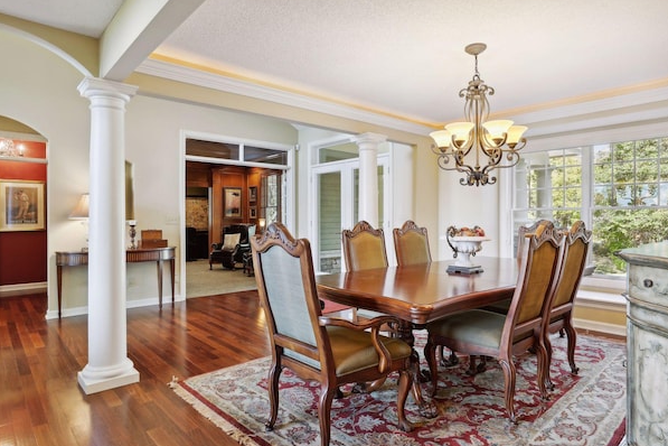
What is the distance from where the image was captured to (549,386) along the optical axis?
104 inches

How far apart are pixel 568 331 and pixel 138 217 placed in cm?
505

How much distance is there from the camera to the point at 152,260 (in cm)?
522

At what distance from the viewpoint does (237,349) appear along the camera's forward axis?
11.7ft

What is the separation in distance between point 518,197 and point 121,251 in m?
4.59

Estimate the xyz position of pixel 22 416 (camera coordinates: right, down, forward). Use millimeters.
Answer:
(-1809, 1123, 2305)

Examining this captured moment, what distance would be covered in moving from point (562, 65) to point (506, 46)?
29.4 inches

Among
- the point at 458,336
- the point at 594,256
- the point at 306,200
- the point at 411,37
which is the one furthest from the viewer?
the point at 306,200

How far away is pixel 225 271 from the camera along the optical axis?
8.81 metres

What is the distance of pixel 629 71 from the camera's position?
11.8 feet

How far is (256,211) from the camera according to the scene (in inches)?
402

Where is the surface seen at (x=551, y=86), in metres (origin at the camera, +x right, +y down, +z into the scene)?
(2.20, -1.38, 4.02)

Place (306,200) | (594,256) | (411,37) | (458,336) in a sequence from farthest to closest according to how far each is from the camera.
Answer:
(306,200) > (594,256) > (411,37) > (458,336)

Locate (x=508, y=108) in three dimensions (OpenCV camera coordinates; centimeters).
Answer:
(212, -139, 484)

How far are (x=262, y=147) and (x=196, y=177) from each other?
15.6 ft

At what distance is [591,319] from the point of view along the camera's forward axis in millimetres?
4248

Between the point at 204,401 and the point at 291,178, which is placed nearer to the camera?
the point at 204,401

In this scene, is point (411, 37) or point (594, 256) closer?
point (411, 37)

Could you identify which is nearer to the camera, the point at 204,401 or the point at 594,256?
the point at 204,401

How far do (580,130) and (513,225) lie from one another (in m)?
1.35

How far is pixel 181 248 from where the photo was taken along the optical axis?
5.65 m

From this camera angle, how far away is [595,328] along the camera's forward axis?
4181 millimetres

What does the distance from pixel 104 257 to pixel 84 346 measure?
1441 millimetres
